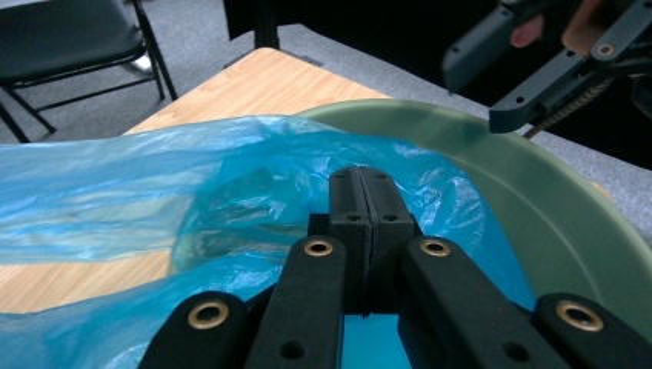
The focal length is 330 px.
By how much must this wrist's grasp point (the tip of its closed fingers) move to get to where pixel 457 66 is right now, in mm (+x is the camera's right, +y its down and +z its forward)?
(55, -66, 51)

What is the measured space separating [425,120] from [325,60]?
156.8cm

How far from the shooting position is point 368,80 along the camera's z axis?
5.225ft

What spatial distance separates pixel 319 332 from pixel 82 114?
5.439ft

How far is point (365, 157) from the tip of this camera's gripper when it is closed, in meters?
0.07

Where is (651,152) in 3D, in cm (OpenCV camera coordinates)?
(105.5, -10.3, 107.8)

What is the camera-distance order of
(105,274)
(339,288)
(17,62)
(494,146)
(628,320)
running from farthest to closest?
(17,62), (105,274), (494,146), (628,320), (339,288)

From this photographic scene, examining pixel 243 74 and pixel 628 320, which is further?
pixel 243 74

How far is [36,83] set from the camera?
2.767ft

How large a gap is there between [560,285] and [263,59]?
54.7cm

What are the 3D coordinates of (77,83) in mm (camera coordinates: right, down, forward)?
(-1089, -443, 1452)

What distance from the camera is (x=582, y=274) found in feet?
0.60

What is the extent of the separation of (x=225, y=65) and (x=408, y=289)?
1731 millimetres

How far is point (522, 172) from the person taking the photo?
204 millimetres

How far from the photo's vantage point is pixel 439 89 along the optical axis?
1576 millimetres

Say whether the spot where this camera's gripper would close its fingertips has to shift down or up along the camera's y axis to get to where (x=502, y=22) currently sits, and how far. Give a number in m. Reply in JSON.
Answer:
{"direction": "up", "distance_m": 0.087}

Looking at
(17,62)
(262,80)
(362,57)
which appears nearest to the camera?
(262,80)

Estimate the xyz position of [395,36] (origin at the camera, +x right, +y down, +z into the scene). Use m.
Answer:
(0.293, -0.625, 1.398)

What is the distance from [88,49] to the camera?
0.88 meters

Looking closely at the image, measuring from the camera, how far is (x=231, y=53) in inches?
66.68

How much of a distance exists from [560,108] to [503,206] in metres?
0.08

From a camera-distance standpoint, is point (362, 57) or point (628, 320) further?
point (362, 57)

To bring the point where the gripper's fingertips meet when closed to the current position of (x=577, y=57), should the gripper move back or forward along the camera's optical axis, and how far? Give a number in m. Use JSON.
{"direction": "forward", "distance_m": 0.026}

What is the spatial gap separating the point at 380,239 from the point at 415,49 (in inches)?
58.19

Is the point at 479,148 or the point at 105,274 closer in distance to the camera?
the point at 479,148

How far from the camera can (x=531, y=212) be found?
0.21m

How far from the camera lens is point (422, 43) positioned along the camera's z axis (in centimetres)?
134.6
